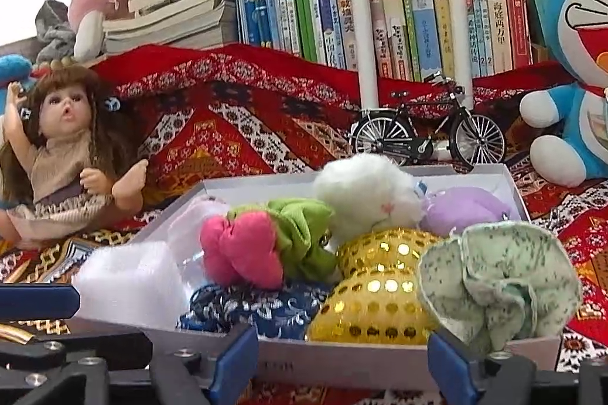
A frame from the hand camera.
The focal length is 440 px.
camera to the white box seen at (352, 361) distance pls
Approx. 19.6 cm.

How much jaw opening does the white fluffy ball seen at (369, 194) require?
Approx. 6.2 cm.

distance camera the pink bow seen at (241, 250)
Approx. 22.9 cm.

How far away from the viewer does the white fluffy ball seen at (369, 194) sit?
Approx. 26.7 cm.

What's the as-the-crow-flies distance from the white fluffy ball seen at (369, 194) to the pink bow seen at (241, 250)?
Approx. 8.6 cm.

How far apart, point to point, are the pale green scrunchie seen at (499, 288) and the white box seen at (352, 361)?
Approx. 7.5 cm.

